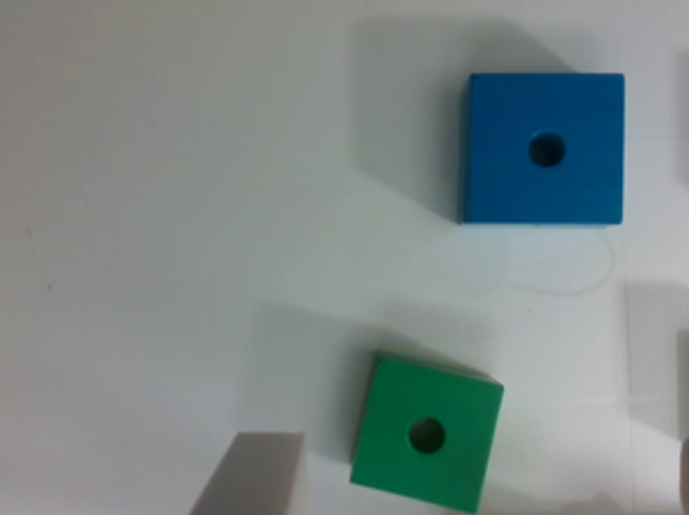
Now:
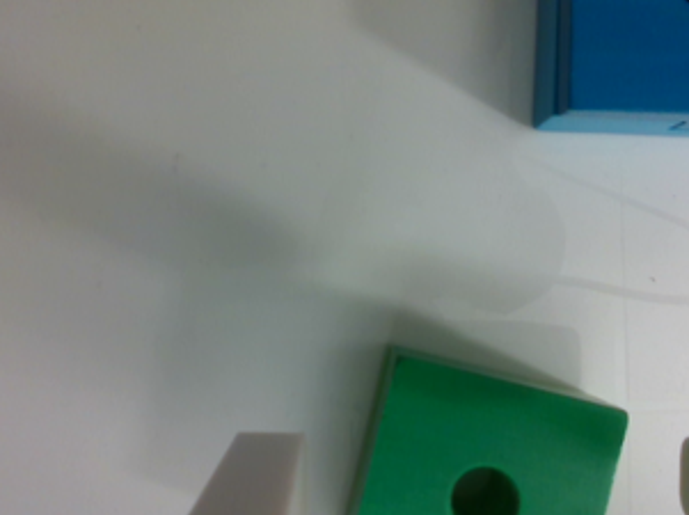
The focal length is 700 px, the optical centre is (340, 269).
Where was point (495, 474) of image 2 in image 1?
[437, 422]
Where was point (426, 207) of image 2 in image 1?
[398, 270]
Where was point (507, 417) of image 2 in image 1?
[438, 389]
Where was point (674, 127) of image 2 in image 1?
[535, 225]
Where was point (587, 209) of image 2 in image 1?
[491, 270]
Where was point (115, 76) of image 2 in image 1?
[219, 200]
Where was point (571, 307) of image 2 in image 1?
[482, 327]
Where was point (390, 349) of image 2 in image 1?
[377, 353]
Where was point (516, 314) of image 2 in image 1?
[450, 332]
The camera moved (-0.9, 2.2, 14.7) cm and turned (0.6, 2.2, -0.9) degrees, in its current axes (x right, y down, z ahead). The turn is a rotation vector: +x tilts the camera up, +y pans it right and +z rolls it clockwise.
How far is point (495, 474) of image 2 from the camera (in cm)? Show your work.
In image 1: (437, 422)
Lens distortion: small
Without the rotation = (437, 422) rotated by (-0.6, -2.2, 0.9) degrees = (407, 430)
Shift in x = 407 − 495 = -88 px
Pixels from centre = 407 − 340 = 67 px
Depth = (focal length × move right − pixels from centre × move ahead) ÷ shift = (700 × (-0.9) − 67 × 14.7) ÷ (-88) = (-630 − 984.9) ÷ (-88) = -1614.9 ÷ (-88) = 18.4 cm
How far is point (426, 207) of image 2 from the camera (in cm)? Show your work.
In image 1: (398, 270)
Lens distortion: small
Without the rotation = (398, 270) rotated by (-0.6, -2.2, 0.9) degrees = (371, 278)
Shift in y = 278 − 207 = 71 px
Pixels from centre = 278 − 269 = 9 px
Depth = (focal length × move down − pixels from centre × move ahead) ÷ shift = (700 × 2.2 − 9 × 14.7) ÷ 71 = (1540 − 132.3) ÷ 71 = 1407.7 ÷ 71 = 19.8 cm
